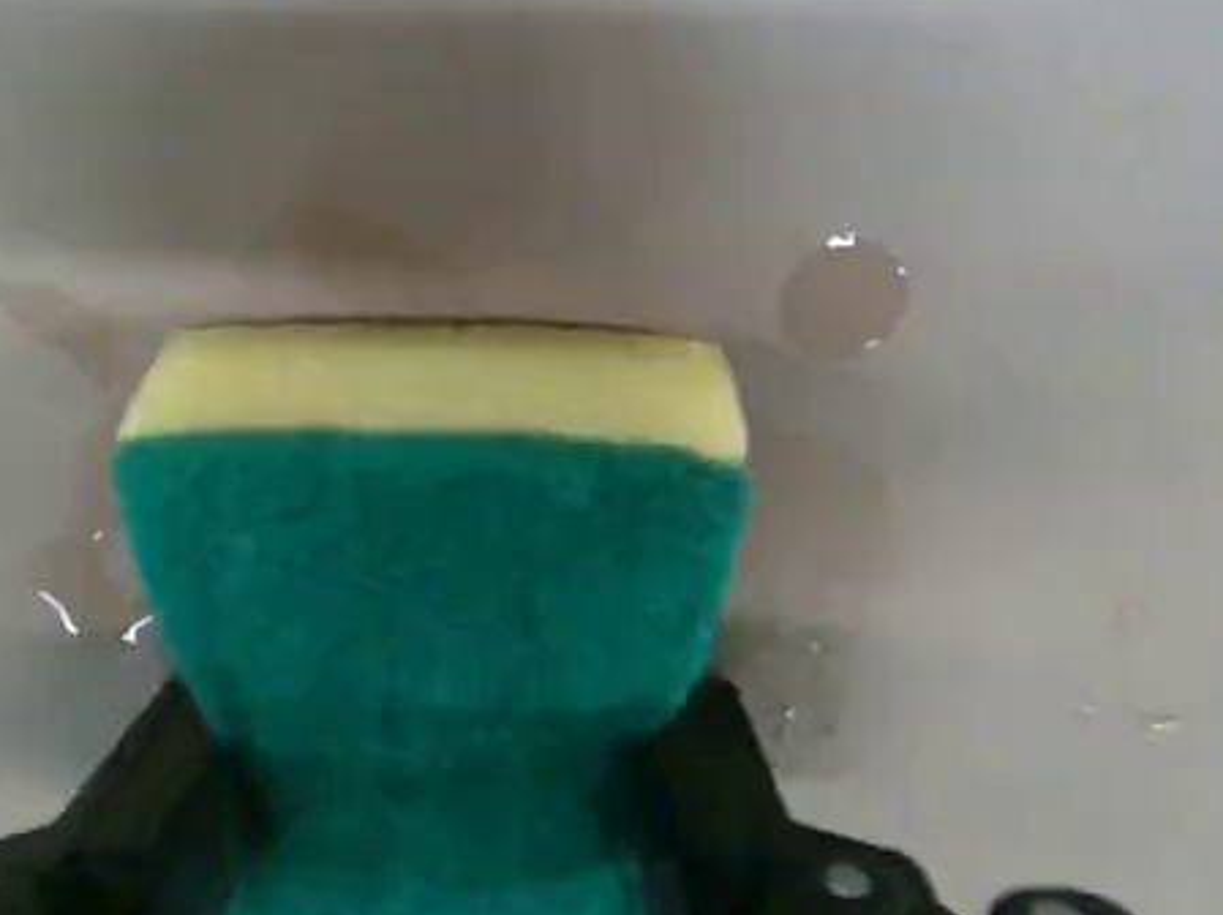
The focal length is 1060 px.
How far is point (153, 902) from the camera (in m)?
0.101
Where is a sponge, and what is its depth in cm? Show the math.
Pixel: (437, 551)
Edge pixels: (181, 676), (698, 676)
Size in the image = 698 − 181 = 517 px
Physical size ≈ 5.8 cm
Distance = focal length × physical size / size in the image = 1060 × 5.8 / 517 = 11.9 cm
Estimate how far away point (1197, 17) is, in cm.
12.3
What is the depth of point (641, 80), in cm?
12.5
